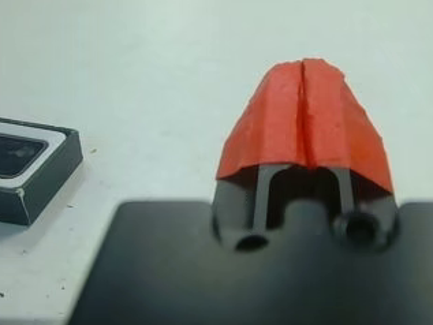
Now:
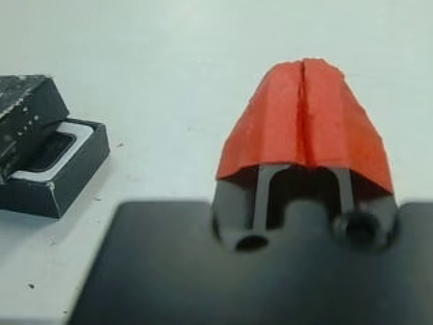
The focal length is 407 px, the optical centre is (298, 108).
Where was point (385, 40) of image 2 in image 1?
[363, 44]
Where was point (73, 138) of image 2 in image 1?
[44, 144]
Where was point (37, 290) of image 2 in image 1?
[8, 298]
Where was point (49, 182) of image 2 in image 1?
[19, 188]
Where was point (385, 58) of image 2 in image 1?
[363, 62]
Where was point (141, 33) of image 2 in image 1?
[117, 36]
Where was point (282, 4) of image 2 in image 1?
[261, 8]
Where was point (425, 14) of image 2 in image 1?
[402, 19]
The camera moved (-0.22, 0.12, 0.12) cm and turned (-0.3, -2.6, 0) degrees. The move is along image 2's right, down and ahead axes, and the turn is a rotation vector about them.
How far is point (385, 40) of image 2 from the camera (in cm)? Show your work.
In image 1: (363, 44)
Lens distortion: small
Corrected for the turn = (363, 44) rotated by (0.3, 2.6, 0) degrees = (382, 41)
Parallax in x = 382 - 385 = -3 px, too small to triangulate
Estimated depth ≈ 40.5 cm
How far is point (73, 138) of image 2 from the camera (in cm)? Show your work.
In image 1: (44, 144)
Lens distortion: small
Corrected for the turn = (44, 144) rotated by (0.3, 2.6, 0) degrees = (69, 141)
Parallax in x = 69 - 73 = -4 px, too small to triangulate
Estimated depth ≈ 21.0 cm
